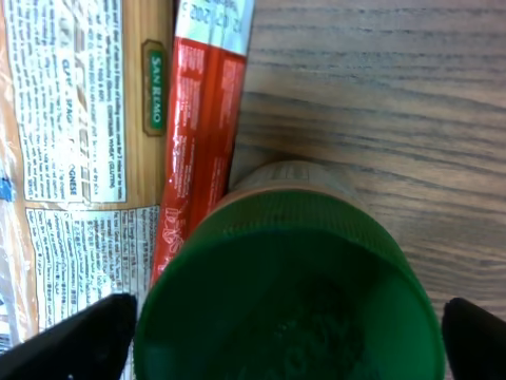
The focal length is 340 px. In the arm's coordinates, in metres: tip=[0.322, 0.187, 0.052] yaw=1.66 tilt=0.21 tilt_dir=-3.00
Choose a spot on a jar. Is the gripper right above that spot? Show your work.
Jar: at (286, 296)
Where the gripper would land: (287, 314)
Error right in the image ~ 0.000 m
Error up in the image ~ 0.019 m
Image right, in the arm's axes = (cos(yaw), sin(yaw)) = (cos(1.66), sin(1.66)) = (-0.089, 0.996)
Image up, in the arm's axes = (-sin(yaw), cos(yaw)) = (-0.996, -0.089)
Move = error right * image right + error up * image up = 0.000 * (-0.089, 0.996) + 0.019 * (-0.996, -0.089) = (-0.019, -0.002) m
Goal = tip + move = (0.322, 0.187) + (-0.019, -0.002) = (0.303, 0.185) m
Distance to move = sqrt((-0.019)**2 + (-0.002)**2) = 0.019 m
Lined up (within 0.02 m)? 0.019 < 0.02, so yes
